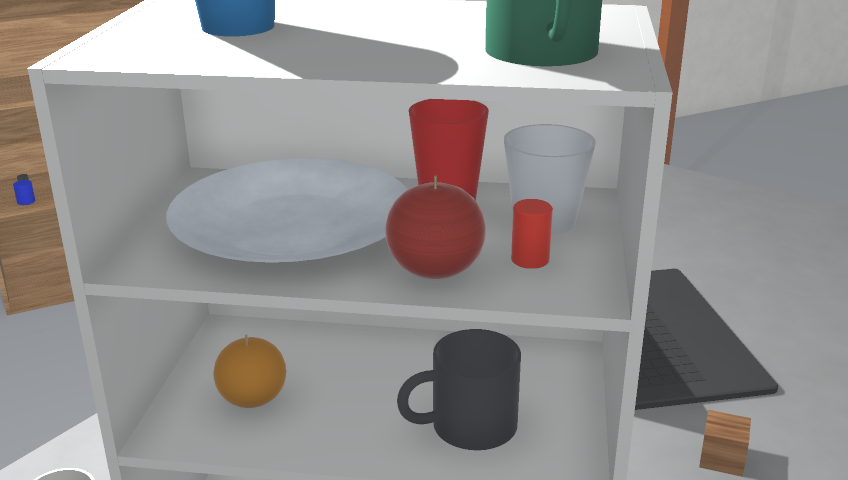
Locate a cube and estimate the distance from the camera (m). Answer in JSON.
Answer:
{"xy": [725, 443], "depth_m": 1.074}

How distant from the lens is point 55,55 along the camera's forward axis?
707mm

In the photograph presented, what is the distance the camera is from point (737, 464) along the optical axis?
3.545ft

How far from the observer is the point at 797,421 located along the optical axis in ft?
3.855

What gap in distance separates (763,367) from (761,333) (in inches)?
3.45

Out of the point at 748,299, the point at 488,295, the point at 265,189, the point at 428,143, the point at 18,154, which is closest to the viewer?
the point at 488,295

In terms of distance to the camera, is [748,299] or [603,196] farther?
[748,299]

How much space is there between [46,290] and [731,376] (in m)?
2.081

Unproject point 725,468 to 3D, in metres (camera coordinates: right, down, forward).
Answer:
(0.347, 0.263, 1.089)

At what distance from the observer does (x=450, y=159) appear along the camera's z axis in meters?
0.826

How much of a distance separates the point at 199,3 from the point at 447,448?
17.11 inches

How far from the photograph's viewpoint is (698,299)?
4.644ft

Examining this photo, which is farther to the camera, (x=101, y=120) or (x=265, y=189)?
(x=265, y=189)

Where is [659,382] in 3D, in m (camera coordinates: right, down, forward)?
(0.306, 0.185, 1.227)

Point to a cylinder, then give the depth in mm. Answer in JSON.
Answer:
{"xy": [531, 233], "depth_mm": 760}

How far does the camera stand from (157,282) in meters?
0.759

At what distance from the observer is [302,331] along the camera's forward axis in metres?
1.019

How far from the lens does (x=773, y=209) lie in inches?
67.74

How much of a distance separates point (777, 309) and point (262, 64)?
99.8cm
